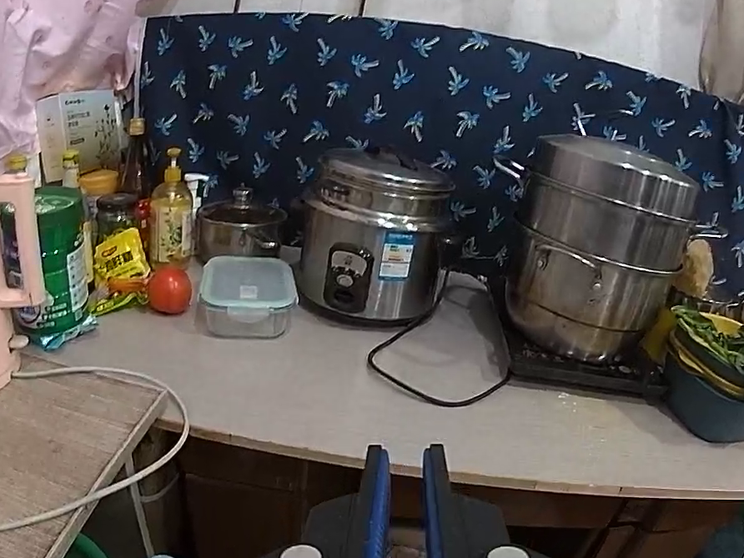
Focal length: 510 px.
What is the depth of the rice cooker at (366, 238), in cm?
82.7
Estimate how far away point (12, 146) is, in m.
0.63
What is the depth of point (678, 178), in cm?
64.6
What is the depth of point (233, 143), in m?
1.01
